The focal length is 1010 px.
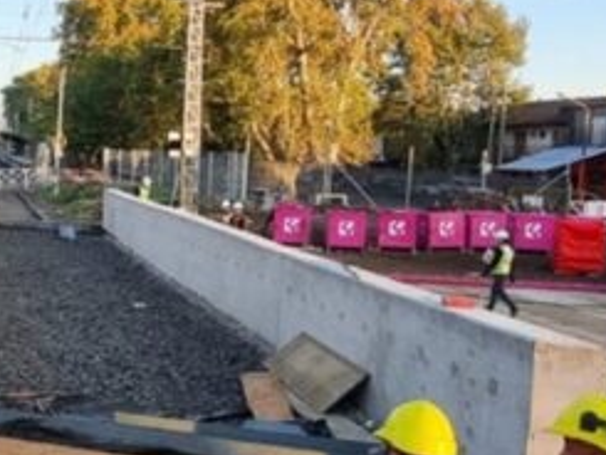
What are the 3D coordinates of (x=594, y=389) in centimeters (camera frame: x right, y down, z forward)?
(158, 89, 573)

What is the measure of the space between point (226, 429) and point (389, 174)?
2658 inches

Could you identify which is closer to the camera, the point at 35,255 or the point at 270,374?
the point at 270,374

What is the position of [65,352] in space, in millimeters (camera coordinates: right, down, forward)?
(-2626, 1374, 10894)

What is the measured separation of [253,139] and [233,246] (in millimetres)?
27351

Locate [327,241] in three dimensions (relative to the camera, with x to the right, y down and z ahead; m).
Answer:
(0.61, 0.37, 28.00)

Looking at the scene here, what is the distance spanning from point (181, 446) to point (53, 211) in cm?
2982

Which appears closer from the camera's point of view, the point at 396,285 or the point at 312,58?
the point at 396,285

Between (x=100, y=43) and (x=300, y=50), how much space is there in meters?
25.6

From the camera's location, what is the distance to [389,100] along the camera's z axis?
174 feet

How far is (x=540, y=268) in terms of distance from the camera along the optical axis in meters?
27.2

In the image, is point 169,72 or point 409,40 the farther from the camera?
point 169,72

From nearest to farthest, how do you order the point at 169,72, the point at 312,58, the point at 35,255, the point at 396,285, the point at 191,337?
1. the point at 396,285
2. the point at 191,337
3. the point at 35,255
4. the point at 312,58
5. the point at 169,72

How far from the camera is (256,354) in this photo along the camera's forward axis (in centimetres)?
1119

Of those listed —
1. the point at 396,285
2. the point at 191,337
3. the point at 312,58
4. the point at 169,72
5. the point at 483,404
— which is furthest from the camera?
the point at 169,72

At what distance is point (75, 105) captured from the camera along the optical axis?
61372 mm

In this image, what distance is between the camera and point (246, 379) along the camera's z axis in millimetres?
9160

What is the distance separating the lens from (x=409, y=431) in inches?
126

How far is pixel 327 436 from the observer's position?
24.2 ft

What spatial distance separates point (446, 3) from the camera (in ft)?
124

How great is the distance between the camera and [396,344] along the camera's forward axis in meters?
7.83

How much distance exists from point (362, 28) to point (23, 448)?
33.6 m

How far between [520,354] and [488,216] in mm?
22834
